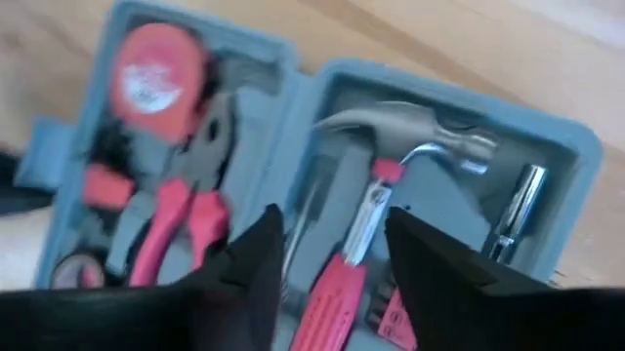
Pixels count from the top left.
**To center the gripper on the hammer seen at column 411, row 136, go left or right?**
Right.

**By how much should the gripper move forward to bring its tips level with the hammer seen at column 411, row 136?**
0.059 metres.

